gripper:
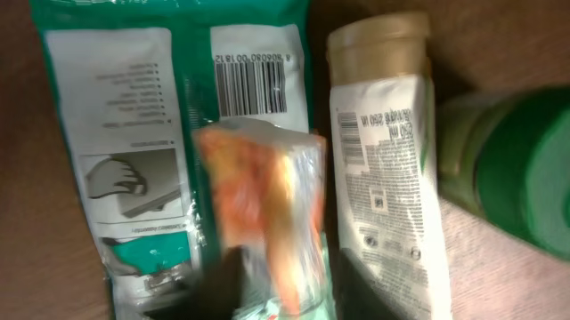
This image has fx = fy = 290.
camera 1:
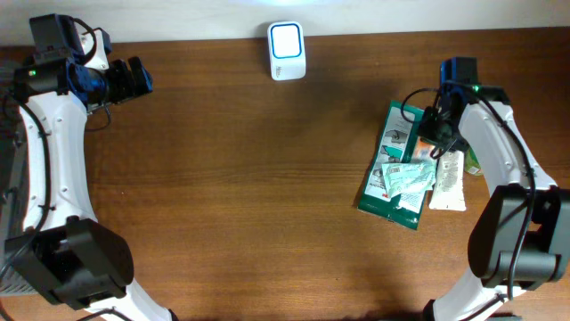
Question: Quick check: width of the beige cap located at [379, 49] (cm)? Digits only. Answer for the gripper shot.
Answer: 2.6

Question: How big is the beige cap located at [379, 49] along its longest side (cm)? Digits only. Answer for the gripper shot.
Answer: 4.3

